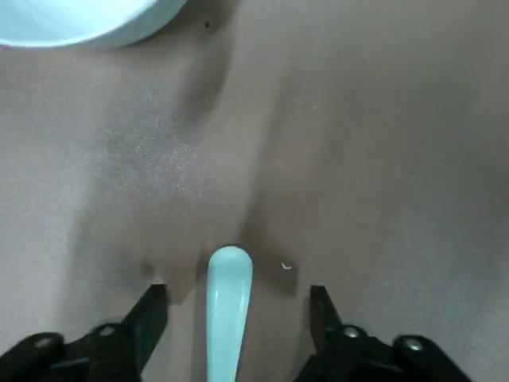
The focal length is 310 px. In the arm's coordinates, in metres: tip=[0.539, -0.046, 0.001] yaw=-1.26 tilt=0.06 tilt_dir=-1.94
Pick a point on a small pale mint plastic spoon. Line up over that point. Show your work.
Small pale mint plastic spoon: pixel (229, 306)
Spot straight below the gripper: (239, 295)
Error right in the picture: about -0.005 m
Error up in the picture: about -0.003 m
Picture right, in the arm's axes = (cos(yaw), sin(yaw)) = (cos(-1.26), sin(-1.26)) = (0.306, -0.952)
Picture up, in the arm's axes = (-sin(yaw), cos(yaw)) = (0.952, 0.306)
Move = error right * picture right + error up * picture up = -0.005 * (0.306, -0.952) + (-0.003) * (0.952, 0.306) = (-0.004, 0.004) m
Goal = tip + move = (0.539, -0.046) + (-0.004, 0.004) = (0.535, -0.042) m
Distance to move = sqrt((-0.004)^2 + 0.004^2) = 0.006 m
Lined up before moving (within 0.02 m)? 0.006 < 0.02, so yes
